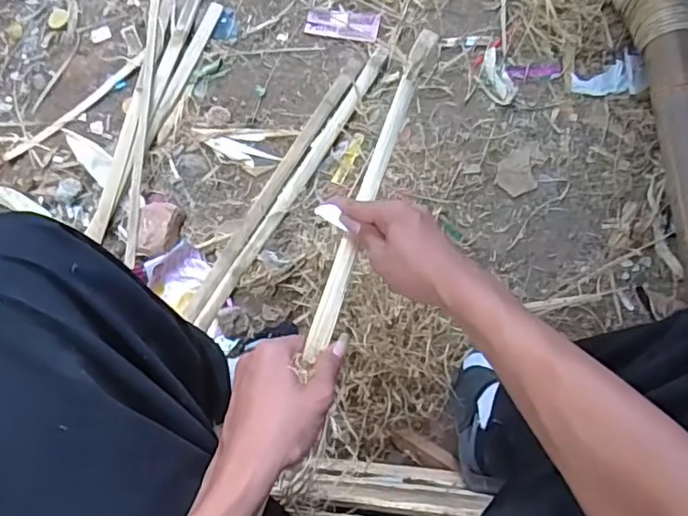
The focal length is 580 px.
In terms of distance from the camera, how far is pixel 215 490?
357mm

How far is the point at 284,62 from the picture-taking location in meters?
0.978

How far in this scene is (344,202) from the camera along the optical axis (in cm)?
51.9

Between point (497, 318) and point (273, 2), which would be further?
point (273, 2)

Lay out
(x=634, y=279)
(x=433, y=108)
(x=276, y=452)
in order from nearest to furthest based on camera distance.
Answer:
(x=276, y=452), (x=634, y=279), (x=433, y=108)

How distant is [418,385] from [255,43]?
0.625 meters

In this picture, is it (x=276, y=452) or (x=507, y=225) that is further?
(x=507, y=225)

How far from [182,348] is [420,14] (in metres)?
0.755

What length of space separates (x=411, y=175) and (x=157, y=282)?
0.420 m

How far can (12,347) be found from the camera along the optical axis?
0.321m

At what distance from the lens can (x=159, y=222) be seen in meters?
0.878

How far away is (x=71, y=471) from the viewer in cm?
33.5

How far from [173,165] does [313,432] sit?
2.172 ft

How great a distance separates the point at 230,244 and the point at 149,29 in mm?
398

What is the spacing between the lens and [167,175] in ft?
3.074

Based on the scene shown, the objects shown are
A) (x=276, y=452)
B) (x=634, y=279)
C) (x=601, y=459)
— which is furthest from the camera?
(x=634, y=279)

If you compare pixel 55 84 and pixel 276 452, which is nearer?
pixel 276 452

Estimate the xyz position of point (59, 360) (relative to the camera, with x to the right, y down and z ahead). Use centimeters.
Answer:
(-16.3, 5.9, 33.1)

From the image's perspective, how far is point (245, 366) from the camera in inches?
16.42

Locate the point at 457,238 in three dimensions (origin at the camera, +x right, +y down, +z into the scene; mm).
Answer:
(172, -30, 878)

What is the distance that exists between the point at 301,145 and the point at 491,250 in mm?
340

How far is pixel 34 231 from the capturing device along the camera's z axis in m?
0.346

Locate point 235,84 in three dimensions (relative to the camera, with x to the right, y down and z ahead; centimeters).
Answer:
(-18.1, -29.1, 96.9)
